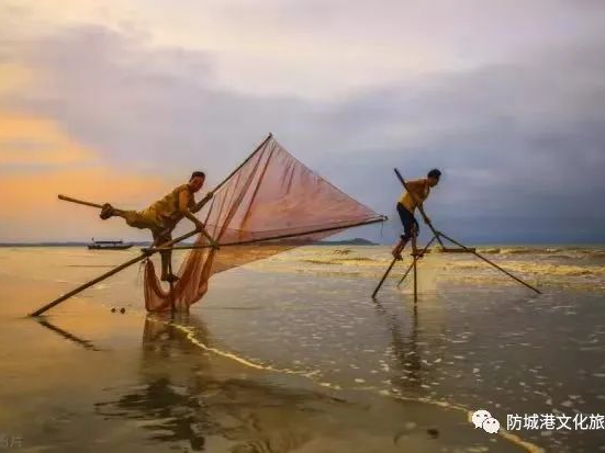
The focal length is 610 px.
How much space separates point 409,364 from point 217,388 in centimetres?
210

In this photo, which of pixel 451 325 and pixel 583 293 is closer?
pixel 451 325

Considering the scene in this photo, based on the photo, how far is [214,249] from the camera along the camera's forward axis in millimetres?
9984

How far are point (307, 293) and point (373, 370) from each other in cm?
877

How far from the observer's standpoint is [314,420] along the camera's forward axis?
430 cm

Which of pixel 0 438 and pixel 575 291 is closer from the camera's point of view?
pixel 0 438

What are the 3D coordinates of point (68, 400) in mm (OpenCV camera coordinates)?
(-1852, 1383, 4793)

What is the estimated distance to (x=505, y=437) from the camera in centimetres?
400

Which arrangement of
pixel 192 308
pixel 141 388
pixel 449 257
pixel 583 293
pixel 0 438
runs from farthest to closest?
pixel 449 257, pixel 583 293, pixel 192 308, pixel 141 388, pixel 0 438

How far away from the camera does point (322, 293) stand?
1477 centimetres

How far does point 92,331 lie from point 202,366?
10.1 feet

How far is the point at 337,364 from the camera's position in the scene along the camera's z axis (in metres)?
6.29

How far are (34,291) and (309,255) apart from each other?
34052 mm

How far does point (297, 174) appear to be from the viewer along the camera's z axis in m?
9.87

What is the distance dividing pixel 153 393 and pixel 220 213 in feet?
18.3

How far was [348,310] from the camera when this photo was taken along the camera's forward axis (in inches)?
434

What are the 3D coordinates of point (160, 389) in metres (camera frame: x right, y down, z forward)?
(-1.21, 1.40, 5.16)

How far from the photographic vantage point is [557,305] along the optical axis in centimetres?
1181

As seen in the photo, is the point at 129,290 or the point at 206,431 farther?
the point at 129,290

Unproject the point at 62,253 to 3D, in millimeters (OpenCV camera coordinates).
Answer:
(-24127, 2754, 60718)

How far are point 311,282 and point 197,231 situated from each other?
921 cm

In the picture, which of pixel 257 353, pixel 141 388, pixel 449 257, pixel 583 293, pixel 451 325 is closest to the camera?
pixel 141 388

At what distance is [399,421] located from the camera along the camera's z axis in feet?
14.0
